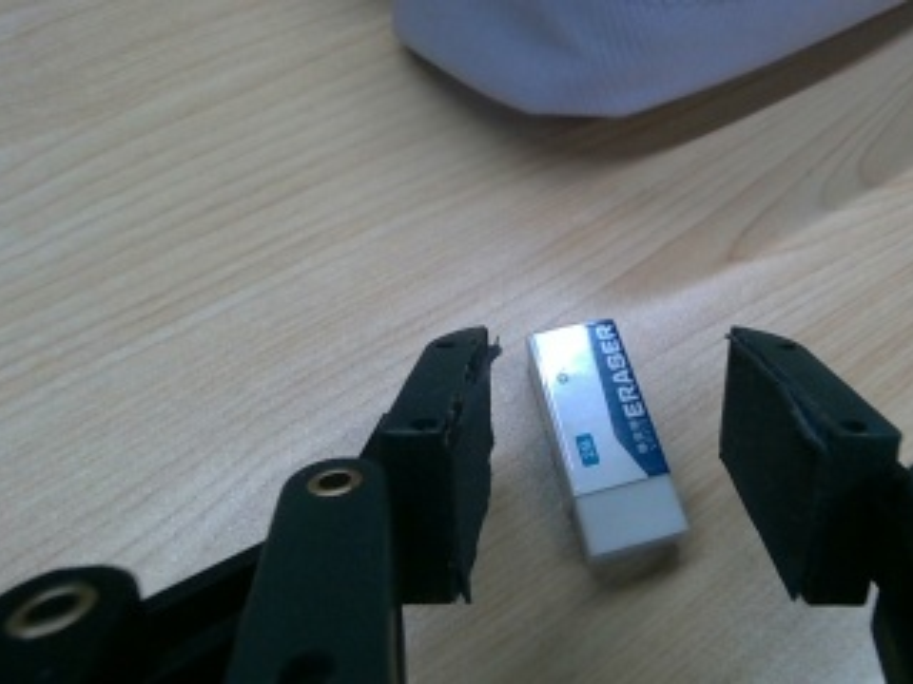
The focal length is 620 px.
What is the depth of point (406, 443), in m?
0.070
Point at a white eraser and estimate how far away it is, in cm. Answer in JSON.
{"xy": [606, 434], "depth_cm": 10.9}
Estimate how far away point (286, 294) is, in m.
0.137
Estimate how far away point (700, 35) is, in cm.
12.2
